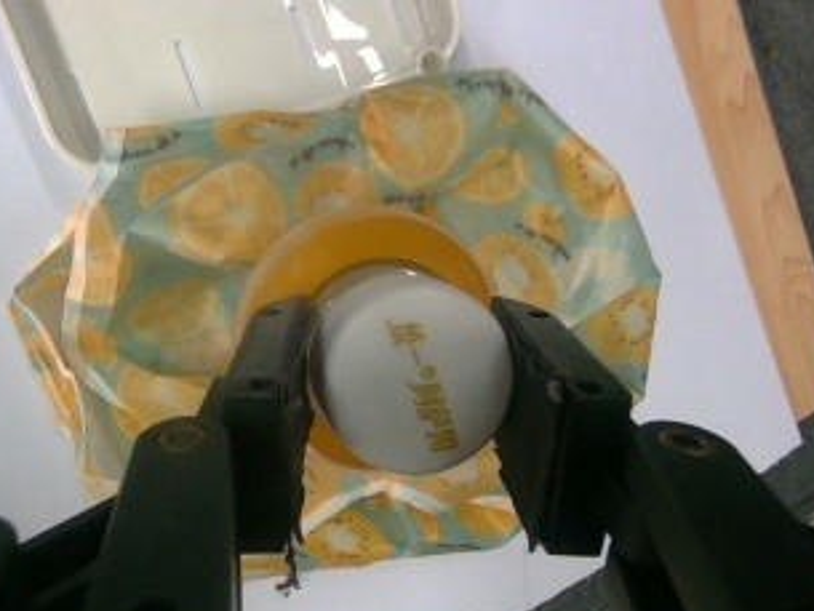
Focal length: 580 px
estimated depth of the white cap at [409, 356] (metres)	0.089
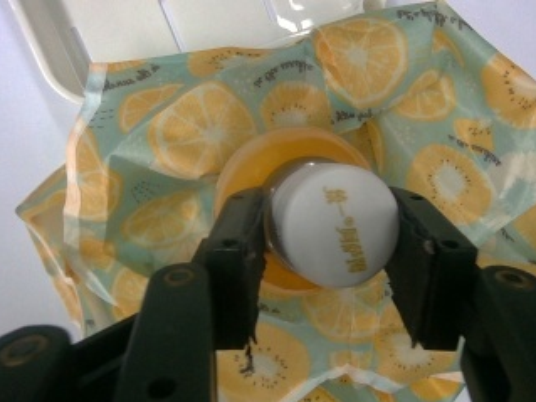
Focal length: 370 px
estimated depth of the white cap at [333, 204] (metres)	0.089
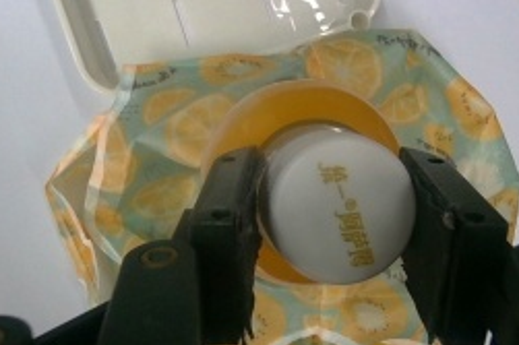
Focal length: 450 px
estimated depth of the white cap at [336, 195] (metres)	0.090
